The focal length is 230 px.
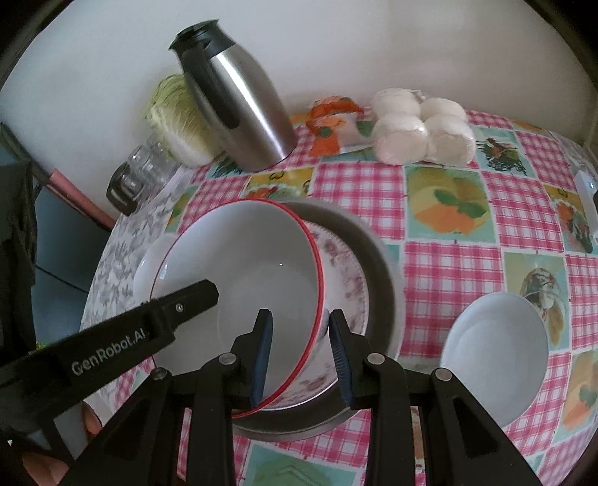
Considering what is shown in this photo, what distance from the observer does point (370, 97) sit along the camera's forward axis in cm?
36.8

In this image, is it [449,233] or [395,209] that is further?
[395,209]

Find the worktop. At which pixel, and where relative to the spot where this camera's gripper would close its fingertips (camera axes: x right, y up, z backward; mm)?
(448, 262), offset (159, 31, -77)

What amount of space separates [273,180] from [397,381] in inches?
13.16

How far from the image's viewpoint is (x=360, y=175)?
0.289m

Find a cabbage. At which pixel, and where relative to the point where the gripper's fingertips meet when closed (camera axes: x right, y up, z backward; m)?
(179, 115), offset (-0.209, 0.284, -0.176)

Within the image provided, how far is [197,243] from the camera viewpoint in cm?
13.6

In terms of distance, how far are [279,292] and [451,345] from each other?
0.445ft

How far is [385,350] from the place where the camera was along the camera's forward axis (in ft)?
0.487

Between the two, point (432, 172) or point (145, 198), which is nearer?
point (432, 172)

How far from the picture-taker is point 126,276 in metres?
0.392

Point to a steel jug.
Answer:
(243, 112)

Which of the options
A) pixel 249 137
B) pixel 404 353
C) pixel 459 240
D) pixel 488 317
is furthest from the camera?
pixel 249 137

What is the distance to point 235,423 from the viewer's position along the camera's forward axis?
0.148m

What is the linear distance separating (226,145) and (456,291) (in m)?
0.388

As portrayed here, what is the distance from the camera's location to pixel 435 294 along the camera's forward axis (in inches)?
7.83

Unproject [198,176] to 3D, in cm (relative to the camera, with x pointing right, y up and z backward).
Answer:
(-21.5, 17.3, -44.0)

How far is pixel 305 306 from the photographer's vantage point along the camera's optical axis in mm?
134

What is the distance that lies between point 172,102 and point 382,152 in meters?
0.348

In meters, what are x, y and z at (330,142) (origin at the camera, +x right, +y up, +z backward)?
(0.046, 0.164, -0.296)
